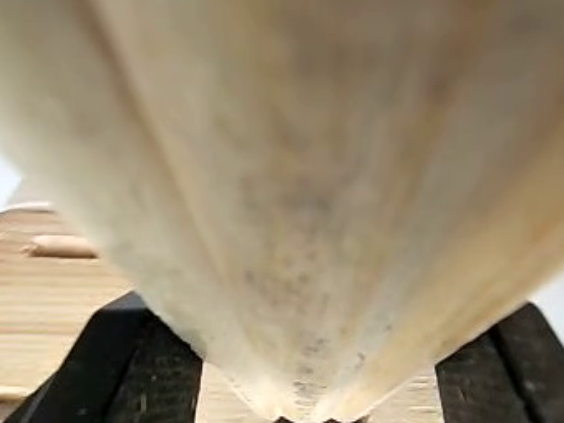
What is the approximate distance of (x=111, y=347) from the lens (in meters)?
0.07

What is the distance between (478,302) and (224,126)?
3.8cm

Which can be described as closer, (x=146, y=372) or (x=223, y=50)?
(x=223, y=50)

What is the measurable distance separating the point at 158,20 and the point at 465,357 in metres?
0.06

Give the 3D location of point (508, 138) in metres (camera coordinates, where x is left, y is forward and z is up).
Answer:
(-0.018, 0.040, 0.006)

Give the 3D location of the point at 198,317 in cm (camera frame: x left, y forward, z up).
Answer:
(1.1, 6.6, -1.4)

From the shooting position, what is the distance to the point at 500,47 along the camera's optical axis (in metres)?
0.04

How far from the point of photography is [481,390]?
6.7cm

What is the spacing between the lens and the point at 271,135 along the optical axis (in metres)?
0.04

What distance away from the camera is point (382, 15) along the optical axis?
34 millimetres

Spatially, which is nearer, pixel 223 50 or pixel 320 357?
pixel 223 50

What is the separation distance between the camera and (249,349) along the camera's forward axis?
7.0 cm

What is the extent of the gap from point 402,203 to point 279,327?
0.03 m

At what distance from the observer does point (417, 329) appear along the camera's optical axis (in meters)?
0.06

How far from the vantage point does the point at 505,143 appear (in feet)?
0.13

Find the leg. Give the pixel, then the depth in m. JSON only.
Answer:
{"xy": [304, 68], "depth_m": 0.037}
